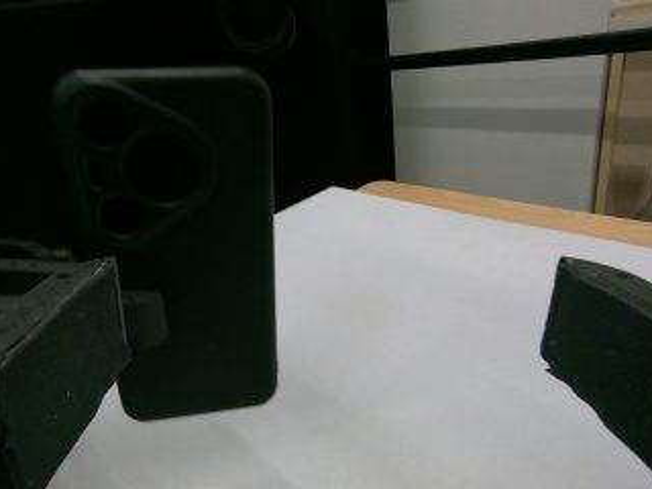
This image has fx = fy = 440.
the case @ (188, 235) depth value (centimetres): 17.1
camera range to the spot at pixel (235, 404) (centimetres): 20.9
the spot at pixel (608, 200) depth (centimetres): 142.6
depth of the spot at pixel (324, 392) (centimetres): 30.1
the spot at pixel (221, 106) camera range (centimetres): 15.5
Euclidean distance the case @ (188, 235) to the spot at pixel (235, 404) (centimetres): 8.9
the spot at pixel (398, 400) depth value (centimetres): 28.6
